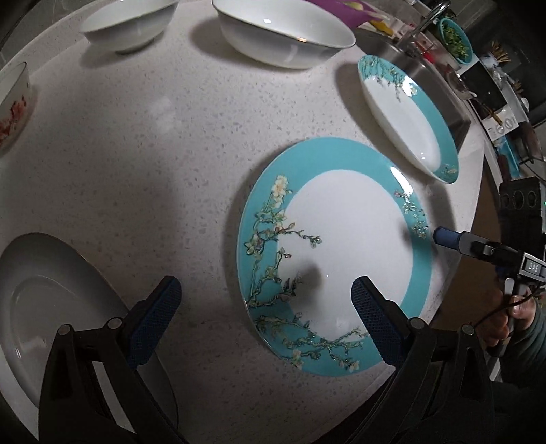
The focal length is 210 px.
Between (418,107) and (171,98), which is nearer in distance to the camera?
(171,98)

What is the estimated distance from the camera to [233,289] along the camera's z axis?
0.159 metres

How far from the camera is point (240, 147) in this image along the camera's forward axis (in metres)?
0.185

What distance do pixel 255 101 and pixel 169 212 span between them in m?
0.140

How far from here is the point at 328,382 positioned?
6.30 inches

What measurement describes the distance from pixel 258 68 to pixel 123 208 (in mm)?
212

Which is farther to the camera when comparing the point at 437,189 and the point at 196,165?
the point at 437,189

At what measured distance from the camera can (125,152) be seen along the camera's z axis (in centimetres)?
15.6

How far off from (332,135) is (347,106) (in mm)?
61

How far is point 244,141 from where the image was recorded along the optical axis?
187mm

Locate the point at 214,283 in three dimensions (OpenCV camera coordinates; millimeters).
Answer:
(-41, 48, 156)

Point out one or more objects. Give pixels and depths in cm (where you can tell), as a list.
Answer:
- red-flowered bowl [13, 102]
- plain white plate [51, 307]
- sink [423, 75]
- deeper teal-rimmed plate [405, 115]: 26.8 cm
- flat teal-rimmed floral plate [347, 246]: 18.7 cm

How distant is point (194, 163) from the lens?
0.171 metres

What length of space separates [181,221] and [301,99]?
182 millimetres

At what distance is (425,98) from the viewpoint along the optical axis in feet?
0.873

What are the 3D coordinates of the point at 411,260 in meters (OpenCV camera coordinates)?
(0.169, 0.045, 0.206)

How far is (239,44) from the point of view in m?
0.174

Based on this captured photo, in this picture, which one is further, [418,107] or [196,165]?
[418,107]
